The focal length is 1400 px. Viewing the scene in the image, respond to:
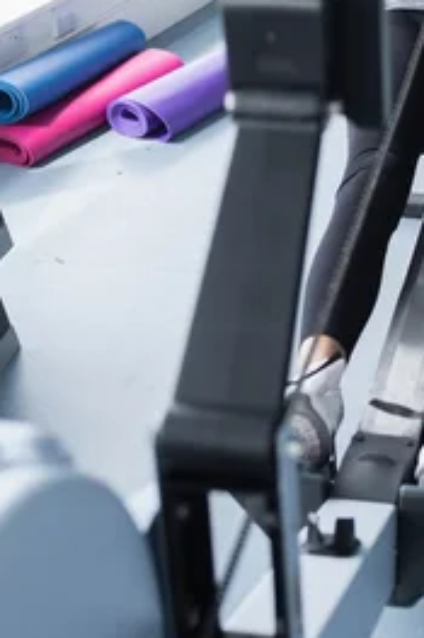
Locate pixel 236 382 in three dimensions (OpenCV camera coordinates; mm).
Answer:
(17, 44, 994)

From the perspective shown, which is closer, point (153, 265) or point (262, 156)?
point (262, 156)

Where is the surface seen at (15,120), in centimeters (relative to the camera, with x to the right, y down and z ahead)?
(-51, -51, 365)

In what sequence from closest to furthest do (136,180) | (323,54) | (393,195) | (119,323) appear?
(323,54)
(393,195)
(119,323)
(136,180)

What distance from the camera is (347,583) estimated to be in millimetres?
1403

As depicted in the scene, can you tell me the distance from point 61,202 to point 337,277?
145 centimetres

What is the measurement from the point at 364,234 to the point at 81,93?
1.93 meters

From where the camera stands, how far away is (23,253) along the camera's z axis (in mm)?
3087

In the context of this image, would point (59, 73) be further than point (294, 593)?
Yes

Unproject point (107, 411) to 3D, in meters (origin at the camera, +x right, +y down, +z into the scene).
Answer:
(-0.18, 0.16, 2.49)

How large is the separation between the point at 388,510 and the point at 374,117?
0.75 m

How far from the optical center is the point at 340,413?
1946 mm

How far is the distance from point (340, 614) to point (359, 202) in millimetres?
908

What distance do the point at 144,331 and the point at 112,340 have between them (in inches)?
2.6

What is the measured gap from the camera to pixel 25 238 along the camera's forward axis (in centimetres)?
315

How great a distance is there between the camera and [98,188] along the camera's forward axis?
11.2 feet

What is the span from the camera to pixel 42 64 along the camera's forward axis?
374 centimetres

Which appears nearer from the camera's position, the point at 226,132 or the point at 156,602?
the point at 156,602

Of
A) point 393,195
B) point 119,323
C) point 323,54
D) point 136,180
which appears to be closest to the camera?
point 323,54

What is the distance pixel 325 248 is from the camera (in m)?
2.09

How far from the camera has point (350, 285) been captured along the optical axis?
2.04 metres

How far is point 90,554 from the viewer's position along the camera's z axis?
0.95 metres

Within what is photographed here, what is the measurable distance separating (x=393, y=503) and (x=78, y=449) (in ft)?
2.61
